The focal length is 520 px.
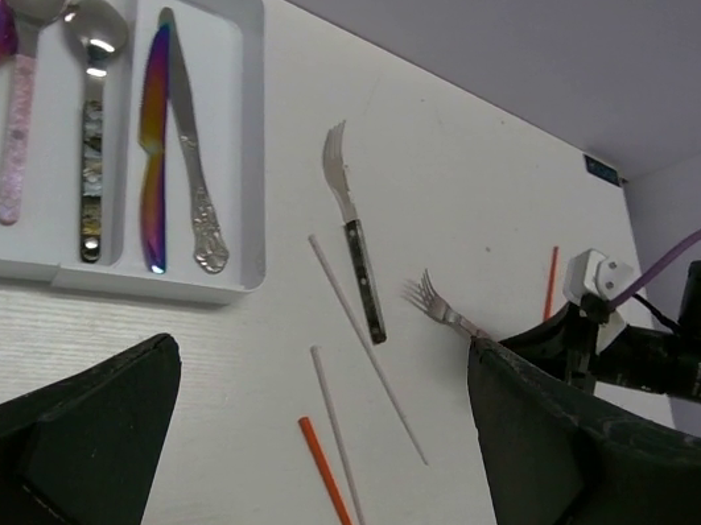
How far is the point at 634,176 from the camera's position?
0.929 m

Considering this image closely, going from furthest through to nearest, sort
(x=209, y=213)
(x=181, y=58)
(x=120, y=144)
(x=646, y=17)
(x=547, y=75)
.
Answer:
1. (x=547, y=75)
2. (x=646, y=17)
3. (x=181, y=58)
4. (x=209, y=213)
5. (x=120, y=144)

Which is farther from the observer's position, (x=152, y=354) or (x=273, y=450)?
(x=273, y=450)

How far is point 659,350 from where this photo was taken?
43.1 cm

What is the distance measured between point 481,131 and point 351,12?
8.92 inches

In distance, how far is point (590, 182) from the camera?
82.1cm

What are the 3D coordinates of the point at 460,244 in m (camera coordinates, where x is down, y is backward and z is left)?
(-0.019, -0.583, -0.122)

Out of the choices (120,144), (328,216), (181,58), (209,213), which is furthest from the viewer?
(328,216)

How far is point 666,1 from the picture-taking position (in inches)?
21.99

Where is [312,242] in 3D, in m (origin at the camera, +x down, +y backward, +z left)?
(-0.018, -0.460, 0.034)

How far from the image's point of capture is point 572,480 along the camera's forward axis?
0.261 feet

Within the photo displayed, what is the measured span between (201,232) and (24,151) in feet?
0.412

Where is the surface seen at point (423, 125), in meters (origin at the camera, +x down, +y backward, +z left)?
(-0.156, -0.604, -0.083)

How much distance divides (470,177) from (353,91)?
0.591 ft

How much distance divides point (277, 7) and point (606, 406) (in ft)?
1.714

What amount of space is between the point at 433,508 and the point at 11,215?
1.329ft

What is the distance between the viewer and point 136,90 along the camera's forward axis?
396mm

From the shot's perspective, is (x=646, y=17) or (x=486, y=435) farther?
(x=646, y=17)

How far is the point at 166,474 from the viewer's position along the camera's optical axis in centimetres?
33.3

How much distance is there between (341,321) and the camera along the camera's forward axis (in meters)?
0.455

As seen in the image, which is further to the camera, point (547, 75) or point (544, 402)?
point (547, 75)

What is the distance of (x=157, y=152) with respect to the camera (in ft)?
1.278

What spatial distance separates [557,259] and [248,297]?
0.463 m
